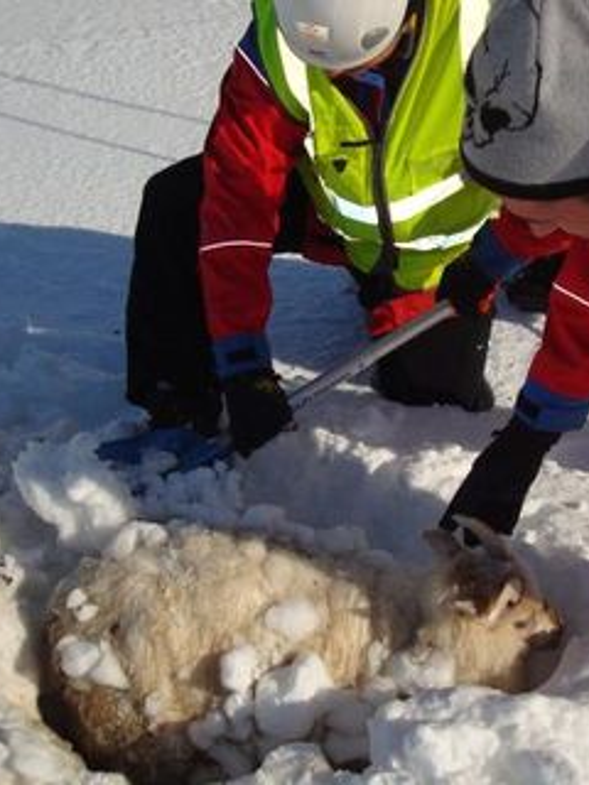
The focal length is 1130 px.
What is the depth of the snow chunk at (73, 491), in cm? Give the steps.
Edges: (26, 442), (103, 547)
Actual size ≈ 26.5 cm
Apparent size = √((103 − 26)² + (547 − 442)²) = 130 px
Depth = focal length × actual size ÷ apparent size = 1130 × 26.5 ÷ 130 = 230.3 cm
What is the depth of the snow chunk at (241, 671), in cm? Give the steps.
Edges: (240, 645), (240, 693)
Actual size ≈ 8.4 cm
Apparent size = 693 − 645 = 48 px
Depth = focal length × actual size ÷ apparent size = 1130 × 8.4 ÷ 48 = 197.8 cm
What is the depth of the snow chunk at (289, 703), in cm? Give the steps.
Edges: (298, 656), (298, 740)
Actual size ≈ 14.7 cm
Apparent size = 740 − 656 = 84 px
Depth = focal length × actual size ÷ apparent size = 1130 × 14.7 ÷ 84 = 197.8 cm
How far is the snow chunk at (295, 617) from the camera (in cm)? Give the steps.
Edges: (263, 619), (321, 619)
Actual size ≈ 10.7 cm
Apparent size = 321 − 263 = 58 px
Depth = focal length × actual size ÷ apparent size = 1130 × 10.7 ÷ 58 = 208.5 cm
